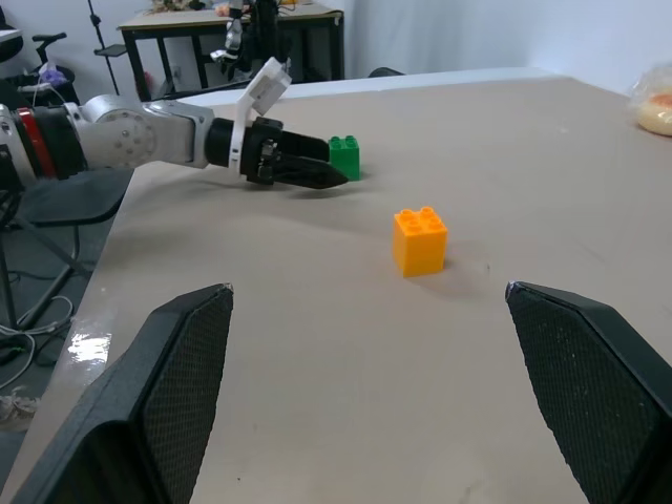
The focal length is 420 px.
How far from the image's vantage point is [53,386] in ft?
0.772

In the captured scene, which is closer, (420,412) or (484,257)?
(420,412)

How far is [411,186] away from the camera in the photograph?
43.1cm

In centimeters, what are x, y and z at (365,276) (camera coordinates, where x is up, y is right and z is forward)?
(-1.9, 2.4, 30.4)

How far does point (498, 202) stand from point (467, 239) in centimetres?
8.0

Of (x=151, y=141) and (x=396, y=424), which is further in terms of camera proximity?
(x=151, y=141)

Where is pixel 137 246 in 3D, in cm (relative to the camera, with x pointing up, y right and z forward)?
(0.4, -16.5, 35.1)

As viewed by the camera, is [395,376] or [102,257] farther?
[102,257]

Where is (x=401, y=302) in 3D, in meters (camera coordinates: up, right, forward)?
(-0.035, 0.046, 0.279)

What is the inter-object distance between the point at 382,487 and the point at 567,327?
0.138 m

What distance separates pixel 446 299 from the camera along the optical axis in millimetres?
280

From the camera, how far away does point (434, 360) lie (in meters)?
0.237

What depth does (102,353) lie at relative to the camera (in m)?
0.254

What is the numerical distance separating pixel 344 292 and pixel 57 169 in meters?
0.279

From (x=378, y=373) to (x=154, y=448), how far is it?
0.597 ft

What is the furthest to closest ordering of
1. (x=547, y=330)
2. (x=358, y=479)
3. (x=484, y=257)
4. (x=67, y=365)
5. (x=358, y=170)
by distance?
(x=358, y=170) → (x=484, y=257) → (x=67, y=365) → (x=358, y=479) → (x=547, y=330)

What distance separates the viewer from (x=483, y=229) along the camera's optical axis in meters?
0.354

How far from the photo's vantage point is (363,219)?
0.375 meters

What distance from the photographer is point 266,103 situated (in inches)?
16.24

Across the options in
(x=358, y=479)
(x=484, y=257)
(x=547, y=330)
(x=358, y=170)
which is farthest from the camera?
(x=358, y=170)

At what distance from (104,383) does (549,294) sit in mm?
82

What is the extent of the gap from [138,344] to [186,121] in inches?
14.79

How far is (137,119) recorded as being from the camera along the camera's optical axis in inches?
14.89
